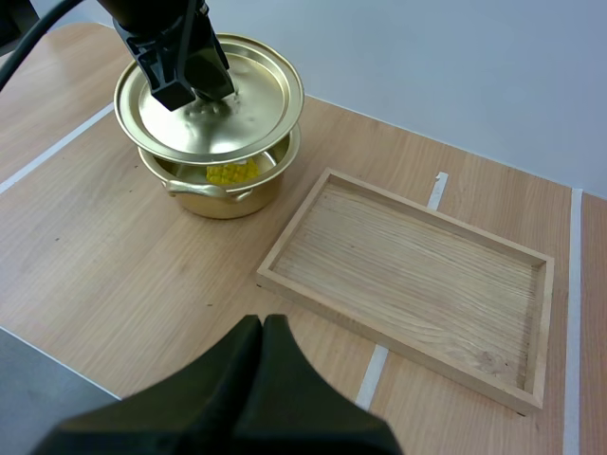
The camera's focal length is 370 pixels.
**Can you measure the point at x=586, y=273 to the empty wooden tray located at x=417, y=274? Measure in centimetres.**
approx. 19.3 centimetres

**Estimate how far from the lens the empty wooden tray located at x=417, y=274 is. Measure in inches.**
approx. 14.5 inches

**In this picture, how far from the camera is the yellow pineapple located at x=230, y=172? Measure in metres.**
approx. 0.367 metres

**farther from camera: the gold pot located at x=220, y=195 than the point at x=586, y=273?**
no

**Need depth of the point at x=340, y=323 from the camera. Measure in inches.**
approx. 13.2 inches

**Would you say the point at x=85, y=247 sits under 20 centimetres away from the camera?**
no

